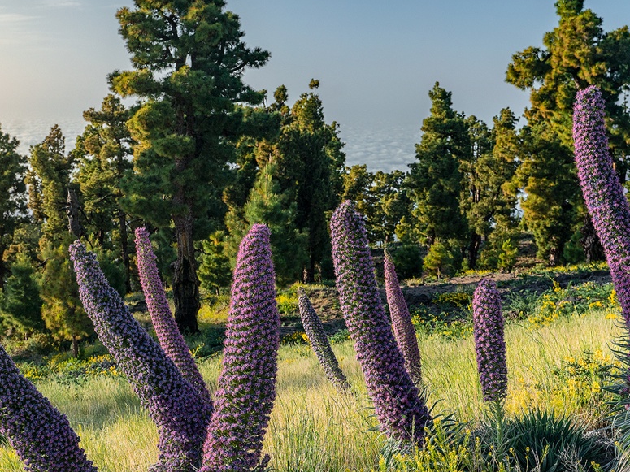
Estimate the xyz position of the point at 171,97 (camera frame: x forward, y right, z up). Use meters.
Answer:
(22.04, -4.75, 4.61)

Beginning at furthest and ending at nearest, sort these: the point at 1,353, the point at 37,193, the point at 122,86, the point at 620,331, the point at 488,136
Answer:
the point at 488,136 > the point at 37,193 > the point at 122,86 > the point at 620,331 > the point at 1,353

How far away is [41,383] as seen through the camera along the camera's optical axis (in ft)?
56.2

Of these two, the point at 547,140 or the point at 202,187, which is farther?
the point at 547,140

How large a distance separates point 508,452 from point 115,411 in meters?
7.88

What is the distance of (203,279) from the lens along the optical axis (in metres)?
32.5

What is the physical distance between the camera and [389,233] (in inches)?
1844

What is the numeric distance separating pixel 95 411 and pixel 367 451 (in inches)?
307

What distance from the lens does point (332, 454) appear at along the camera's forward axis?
12.7 ft

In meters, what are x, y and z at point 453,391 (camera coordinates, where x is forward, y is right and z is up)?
(5.38, 1.07, -1.22)

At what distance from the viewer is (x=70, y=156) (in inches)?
1578

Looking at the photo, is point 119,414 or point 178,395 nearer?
point 178,395

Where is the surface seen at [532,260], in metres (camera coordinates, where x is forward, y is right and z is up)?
(45.26, 13.94, -1.61)

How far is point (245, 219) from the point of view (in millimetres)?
30441

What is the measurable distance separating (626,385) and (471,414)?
4.26ft

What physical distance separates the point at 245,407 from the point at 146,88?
783 inches

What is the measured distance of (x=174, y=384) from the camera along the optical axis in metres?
3.08

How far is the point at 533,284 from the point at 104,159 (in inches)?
879

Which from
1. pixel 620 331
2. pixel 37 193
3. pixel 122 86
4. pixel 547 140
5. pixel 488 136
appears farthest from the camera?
pixel 488 136

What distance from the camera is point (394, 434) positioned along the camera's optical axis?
3.29m

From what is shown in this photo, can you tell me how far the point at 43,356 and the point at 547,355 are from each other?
76.3 feet

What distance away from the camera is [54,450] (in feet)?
8.95
